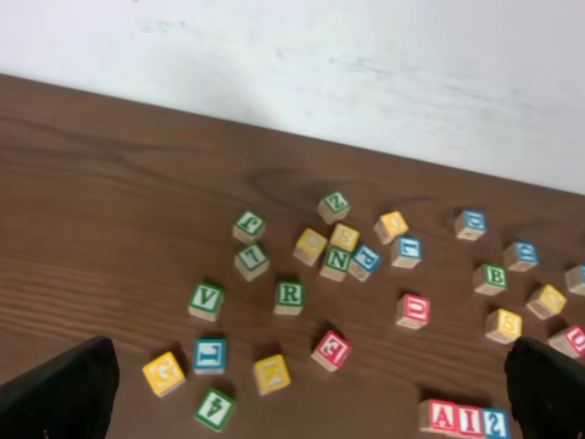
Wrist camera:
For the point at (177, 85) versus the point at (219, 279), closer to the camera is the point at (219, 279).
For the point at (109, 248) versus the point at (399, 190), closer to the camera is the point at (109, 248).
For the point at (173, 148) versus the point at (500, 316), closer to the camera is the point at (500, 316).
